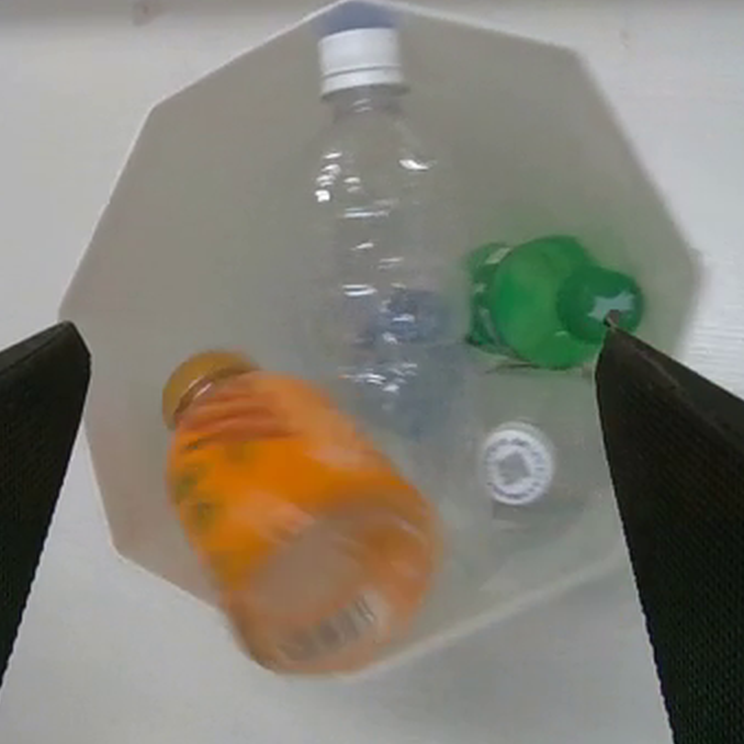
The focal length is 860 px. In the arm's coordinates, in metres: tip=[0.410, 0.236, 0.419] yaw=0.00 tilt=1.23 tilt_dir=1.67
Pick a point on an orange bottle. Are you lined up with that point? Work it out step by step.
Orange bottle: at (297, 530)
Spot straight below the gripper: (551, 489)
Offset right in the image: about -0.031 m
Offset up in the image: about -0.029 m
Image right, in the arm's axes = (cos(yaw), sin(yaw)) = (cos(0.00), sin(0.00)) = (1.000, 0.000)
Image up, in the arm's axes = (-sin(yaw), cos(yaw)) = (0.000, 1.000)
Move = offset right * image right + offset up * image up = -0.031 * (1.000, 0.000) + (-0.029) * (0.000, 1.000) = (-0.031, -0.029) m
New position = tip + move = (0.410, 0.236) + (-0.031, -0.029) = (0.379, 0.207) m
Distance to move = sqrt((-0.031)^2 + (-0.029)^2) = 0.042 m
Lined up (within 0.02 m)? 0.042 >= 0.02, so no
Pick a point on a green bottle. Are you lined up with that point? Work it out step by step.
Green bottle: at (549, 301)
Spot straight below the gripper: (551, 489)
Offset right in the image: about 0.020 m
Offset up in the image: about 0.066 m
Image right, in the arm's axes = (cos(yaw), sin(yaw)) = (cos(0.00), sin(0.00)) = (1.000, 0.000)
Image up, in the arm's axes = (-sin(yaw), cos(yaw)) = (0.000, 1.000)
Move = offset right * image right + offset up * image up = 0.020 * (1.000, 0.000) + 0.066 * (0.000, 1.000) = (0.020, 0.066) m
New position = tip + move = (0.410, 0.236) + (0.020, 0.066) = (0.430, 0.302) m
Distance to move = sqrt(0.020^2 + 0.066^2) = 0.069 m
Lined up (within 0.02 m)? 0.069 >= 0.02, so no
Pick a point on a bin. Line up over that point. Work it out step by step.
Bin: at (126, 262)
Spot straight below the gripper: (551, 489)
Offset right in the image: about -0.127 m
Offset up in the image: about 0.067 m
Image right, in the arm's axes = (cos(yaw), sin(yaw)) = (cos(0.00), sin(0.00)) = (1.000, 0.000)
Image up, in the arm's axes = (-sin(yaw), cos(yaw)) = (0.000, 1.000)
Move = offset right * image right + offset up * image up = -0.127 * (1.000, 0.000) + 0.067 * (0.000, 1.000) = (-0.127, 0.067) m
New position = tip + move = (0.410, 0.236) + (-0.127, 0.067) = (0.283, 0.303) m
Distance to move = sqrt((-0.127)^2 + 0.067^2) = 0.144 m
Lined up before the move (within 0.02 m)? 0.144 >= 0.02, so no
